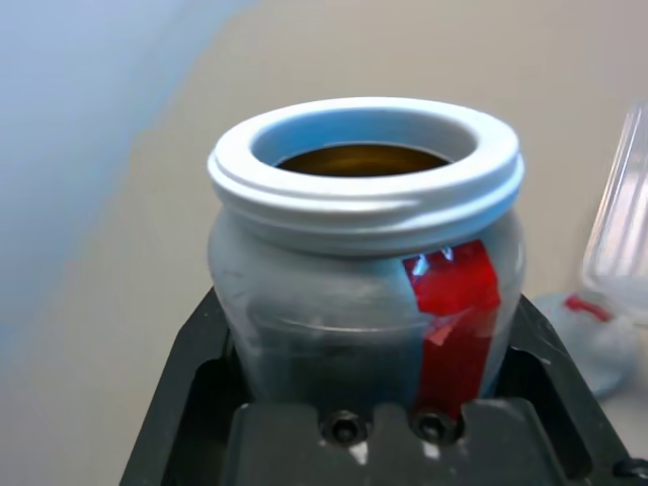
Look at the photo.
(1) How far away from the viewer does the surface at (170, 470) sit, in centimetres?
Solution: It's about 6.2 cm away.
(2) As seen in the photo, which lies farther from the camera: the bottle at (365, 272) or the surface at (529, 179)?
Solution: That's the surface at (529, 179).
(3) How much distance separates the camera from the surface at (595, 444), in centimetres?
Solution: I'd say 6.2 cm.
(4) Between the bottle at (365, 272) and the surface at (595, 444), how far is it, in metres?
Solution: About 0.045 m apart.
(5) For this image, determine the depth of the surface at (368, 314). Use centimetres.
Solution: Depth: 6.4 cm.
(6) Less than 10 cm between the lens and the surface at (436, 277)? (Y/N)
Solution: Y
